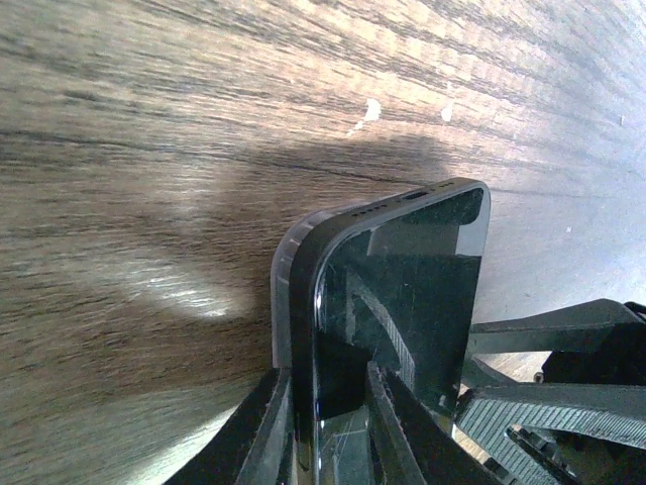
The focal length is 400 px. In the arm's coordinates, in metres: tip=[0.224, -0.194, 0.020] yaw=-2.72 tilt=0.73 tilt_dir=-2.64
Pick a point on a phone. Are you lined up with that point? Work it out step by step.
Phone: pixel (375, 278)
Going straight down, the gripper lands at: (329, 390)
Error right in the picture ≈ 0.012 m
Error up in the picture ≈ 0.027 m
Picture right, in the arm's axes = (cos(yaw), sin(yaw)) = (cos(-2.72), sin(-2.72)) = (-0.912, -0.409)
Picture up, in the arm's axes = (-sin(yaw), cos(yaw)) = (0.409, -0.912)
Move = error right × picture right + error up × picture up = 0.012 × (-0.912, -0.409) + 0.027 × (0.409, -0.912) = (0.000, -0.030) m
Goal = tip + move = (0.224, -0.194) + (0.000, -0.030) = (0.224, -0.224) m
Length of the move = √(0.000² + (-0.030)²) = 0.030 m
Lined up (within 0.02 m)? 0.030 ≥ 0.02, so no
